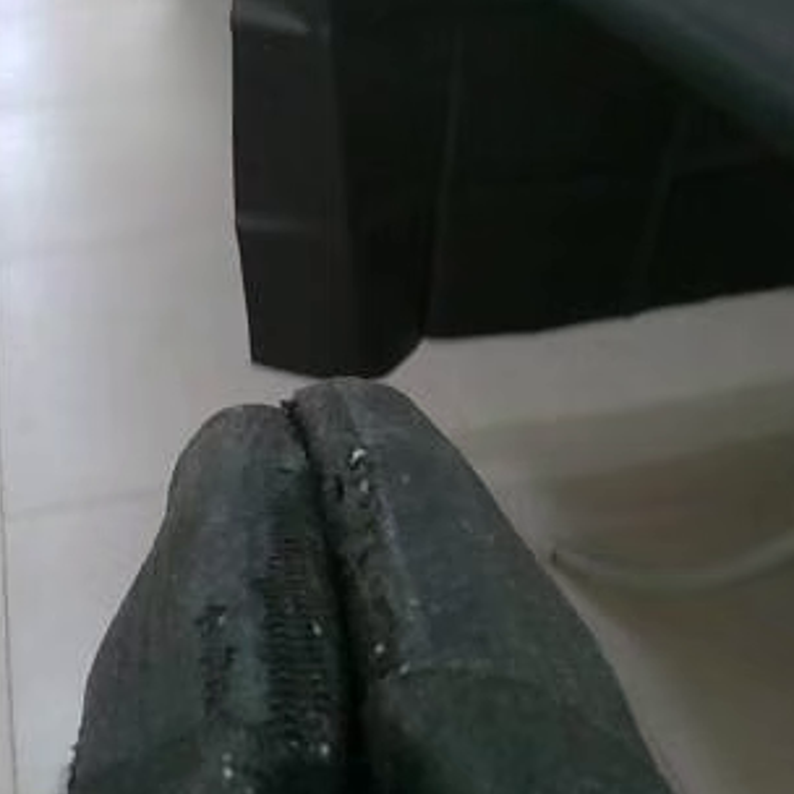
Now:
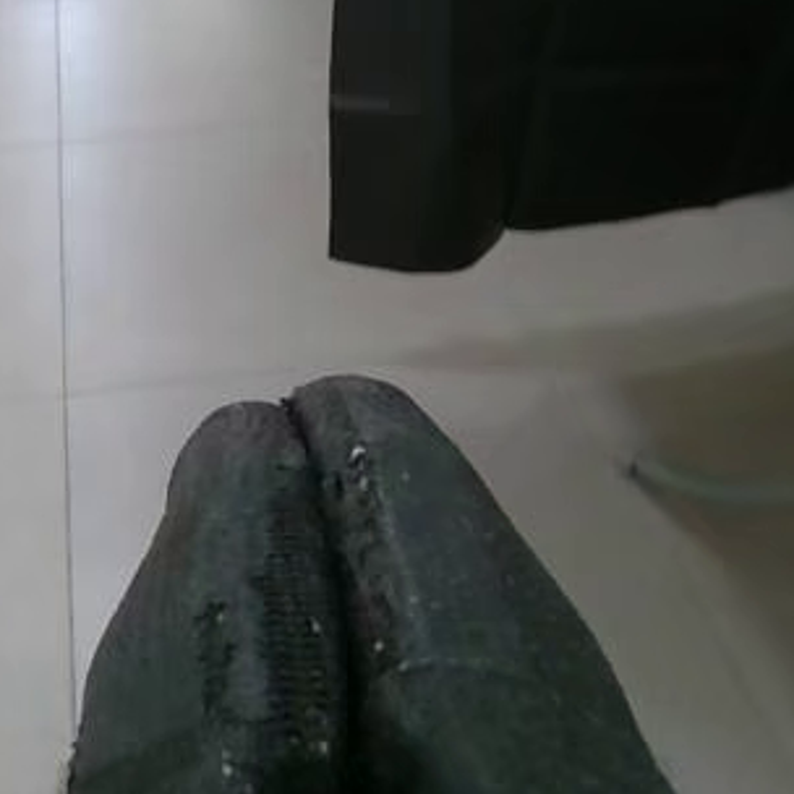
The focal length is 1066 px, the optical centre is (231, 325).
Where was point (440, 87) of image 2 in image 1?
[334, 212]
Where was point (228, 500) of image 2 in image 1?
on the gripper
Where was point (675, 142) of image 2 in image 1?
[563, 245]
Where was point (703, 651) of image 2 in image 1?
hidden
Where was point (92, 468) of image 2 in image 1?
[30, 592]
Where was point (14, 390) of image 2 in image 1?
out of view
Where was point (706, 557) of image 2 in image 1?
[627, 641]
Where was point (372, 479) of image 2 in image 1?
on the gripper
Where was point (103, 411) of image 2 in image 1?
[39, 533]
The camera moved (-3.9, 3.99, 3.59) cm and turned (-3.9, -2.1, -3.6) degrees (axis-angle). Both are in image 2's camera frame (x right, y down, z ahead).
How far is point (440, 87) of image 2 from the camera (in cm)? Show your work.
In image 1: (334, 212)
Lens distortion: small
With the camera's turn undone = (334, 212) rotated by (3.9, 2.1, 3.6) degrees = (384, 145)
Disparity in y = 145 - 87 = 58 px
Pixels from centre = 145 - 325 = -180 px
Depth = (focal length × move down - pixels from centre × move ahead) / disparity = (1066 × 3.99 - (-180) × 3.59) / 58 = (4253.34 - (-646.2)) / 58 = 4899.54 / 58 = 84.5 cm
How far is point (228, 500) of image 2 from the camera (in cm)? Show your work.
In image 1: it moves with the camera, so can't triangulate
Depth by eye ≈ 7.4 cm
